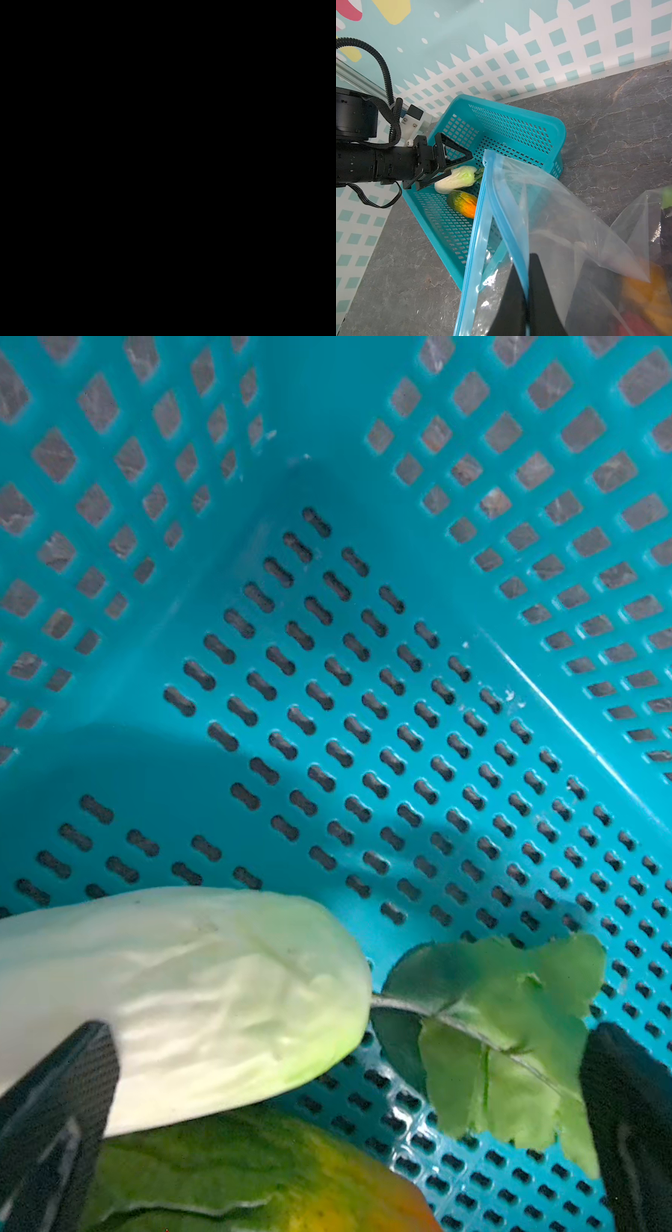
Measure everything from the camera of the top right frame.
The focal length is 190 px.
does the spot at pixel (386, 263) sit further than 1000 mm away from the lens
no
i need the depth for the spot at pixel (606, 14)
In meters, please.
0.311 m
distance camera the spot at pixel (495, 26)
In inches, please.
15.7 in
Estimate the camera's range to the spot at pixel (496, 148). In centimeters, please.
49.0 cm
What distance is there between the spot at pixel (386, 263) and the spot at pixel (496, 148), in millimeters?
442 mm
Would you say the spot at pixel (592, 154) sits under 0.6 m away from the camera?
yes
